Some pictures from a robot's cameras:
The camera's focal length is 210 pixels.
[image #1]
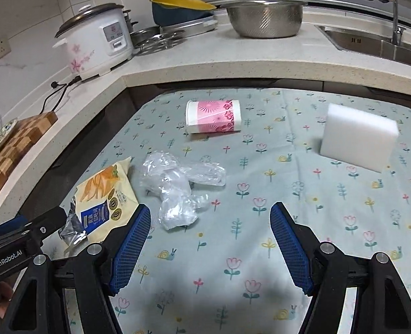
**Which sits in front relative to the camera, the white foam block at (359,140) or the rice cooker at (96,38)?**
white foam block

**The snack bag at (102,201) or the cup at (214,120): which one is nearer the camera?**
snack bag

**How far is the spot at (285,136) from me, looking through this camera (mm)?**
298

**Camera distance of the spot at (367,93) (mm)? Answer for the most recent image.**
322

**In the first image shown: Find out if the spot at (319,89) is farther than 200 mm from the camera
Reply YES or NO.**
YES

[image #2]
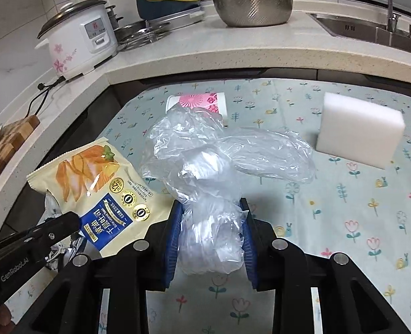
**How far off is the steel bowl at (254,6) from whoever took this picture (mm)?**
400

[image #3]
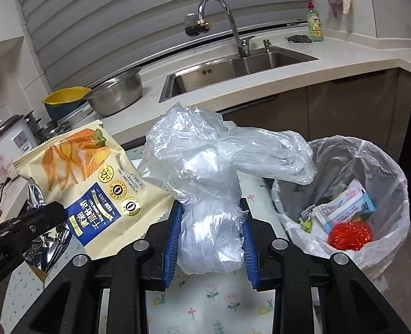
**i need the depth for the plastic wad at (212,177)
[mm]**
103

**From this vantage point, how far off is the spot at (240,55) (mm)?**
868

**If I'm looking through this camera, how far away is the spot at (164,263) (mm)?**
74

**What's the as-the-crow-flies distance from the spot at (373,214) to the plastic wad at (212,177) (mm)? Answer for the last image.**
412

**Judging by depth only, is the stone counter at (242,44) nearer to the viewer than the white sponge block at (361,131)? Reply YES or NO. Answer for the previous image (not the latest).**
NO

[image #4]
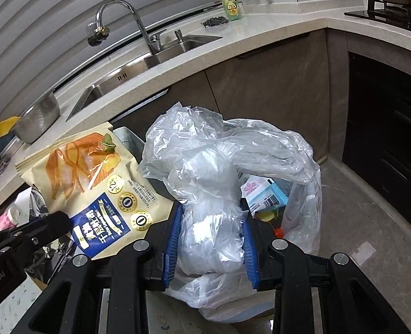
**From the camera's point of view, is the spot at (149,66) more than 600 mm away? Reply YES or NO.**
YES

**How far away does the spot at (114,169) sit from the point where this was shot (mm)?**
156

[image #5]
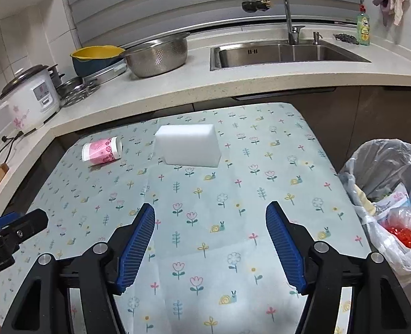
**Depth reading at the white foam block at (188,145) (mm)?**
333

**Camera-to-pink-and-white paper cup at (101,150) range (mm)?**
414

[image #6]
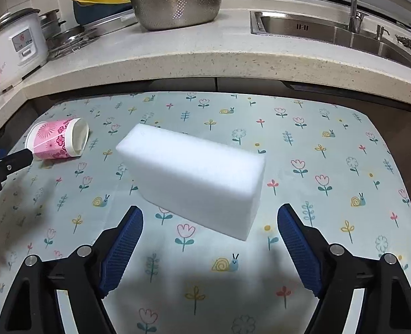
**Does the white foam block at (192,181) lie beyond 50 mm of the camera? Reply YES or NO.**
YES

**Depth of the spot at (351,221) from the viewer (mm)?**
145

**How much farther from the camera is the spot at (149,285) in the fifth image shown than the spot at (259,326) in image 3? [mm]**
47

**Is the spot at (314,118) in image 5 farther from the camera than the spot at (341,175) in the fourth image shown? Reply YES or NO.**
NO

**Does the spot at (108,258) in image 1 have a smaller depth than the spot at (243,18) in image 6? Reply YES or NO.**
YES

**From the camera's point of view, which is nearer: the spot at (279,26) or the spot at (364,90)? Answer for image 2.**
spot at (364,90)

